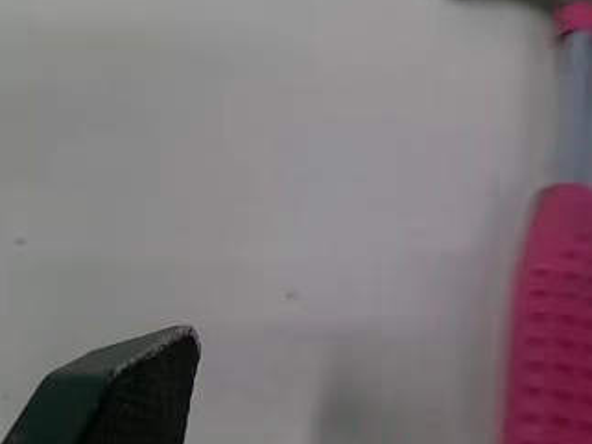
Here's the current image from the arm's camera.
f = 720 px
* **the spot at (461, 166) camera depth (inches):** 6.0
* **measured depth of the spot at (107, 376) (inches):** 2.9
* **distant one of the spot at (177, 408), the spot at (406, 420):** spot at (406, 420)
* **the spot at (539, 369) depth (inches):** 4.6
* **viewer distance to the spot at (581, 352) (inches):** 4.6
* **measured distance the spot at (552, 367) to the spot at (177, 408) (inches):** 2.5
* **depth at the spot at (552, 367) (inches):** 4.6
